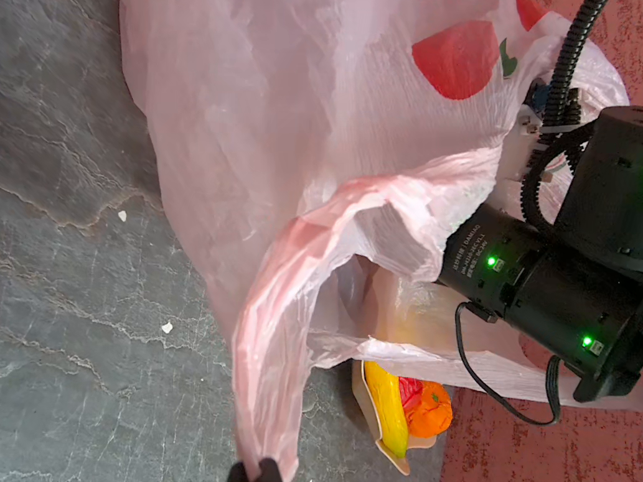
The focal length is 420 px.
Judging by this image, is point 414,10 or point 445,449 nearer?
point 414,10

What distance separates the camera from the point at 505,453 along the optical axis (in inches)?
33.76

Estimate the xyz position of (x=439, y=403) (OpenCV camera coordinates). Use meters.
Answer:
(0.133, 0.179, 0.525)

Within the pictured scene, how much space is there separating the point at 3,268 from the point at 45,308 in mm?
30

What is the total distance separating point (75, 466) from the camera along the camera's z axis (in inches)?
8.73

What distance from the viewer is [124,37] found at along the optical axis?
0.243 meters

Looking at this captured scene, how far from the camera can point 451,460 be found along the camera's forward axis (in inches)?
34.91

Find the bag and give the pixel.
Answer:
(275, 101)

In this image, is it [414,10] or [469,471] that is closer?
[414,10]

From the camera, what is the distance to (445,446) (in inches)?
35.41

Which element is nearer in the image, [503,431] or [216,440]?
[216,440]

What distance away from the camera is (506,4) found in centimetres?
23.2

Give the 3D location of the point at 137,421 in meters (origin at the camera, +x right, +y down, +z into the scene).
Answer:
(-0.121, 0.111, 0.258)

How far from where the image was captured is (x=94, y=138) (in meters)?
0.235

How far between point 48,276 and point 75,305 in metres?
0.022

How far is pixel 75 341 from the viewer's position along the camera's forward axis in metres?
0.223

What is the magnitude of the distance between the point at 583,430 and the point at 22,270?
93.3 centimetres

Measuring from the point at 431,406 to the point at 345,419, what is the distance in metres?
0.101
